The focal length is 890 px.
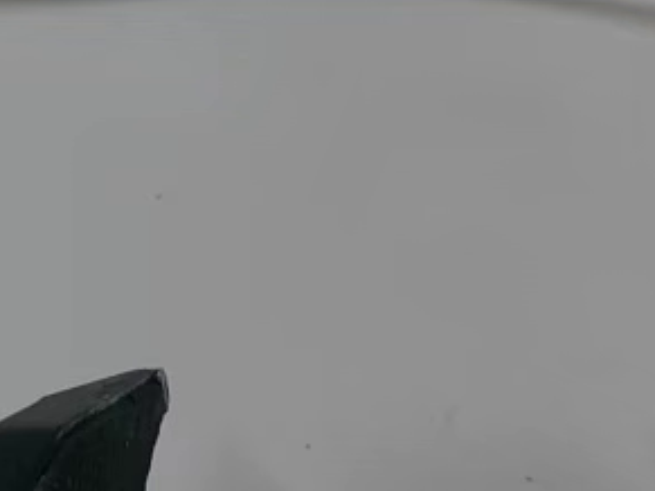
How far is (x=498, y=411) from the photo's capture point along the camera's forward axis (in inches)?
5.44

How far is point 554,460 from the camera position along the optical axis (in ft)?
0.432

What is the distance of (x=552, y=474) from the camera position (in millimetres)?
130

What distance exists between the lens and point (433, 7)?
0.205 m

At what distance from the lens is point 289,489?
5.08 inches

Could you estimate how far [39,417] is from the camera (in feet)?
0.262

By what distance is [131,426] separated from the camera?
0.303 feet
